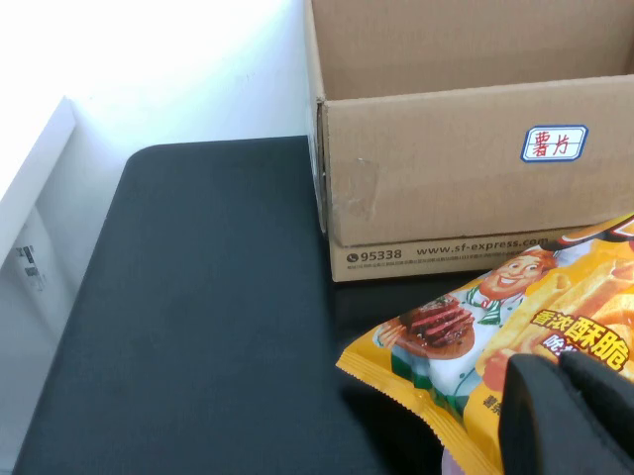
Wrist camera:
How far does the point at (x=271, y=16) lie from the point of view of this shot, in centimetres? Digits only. 55.3
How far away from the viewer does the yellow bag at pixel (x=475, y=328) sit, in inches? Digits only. 12.1
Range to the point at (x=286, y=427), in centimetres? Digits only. 35.3
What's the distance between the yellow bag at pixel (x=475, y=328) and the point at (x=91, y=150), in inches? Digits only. 18.9
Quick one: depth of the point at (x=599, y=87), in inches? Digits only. 14.0
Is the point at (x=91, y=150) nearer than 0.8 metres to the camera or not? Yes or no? Yes.
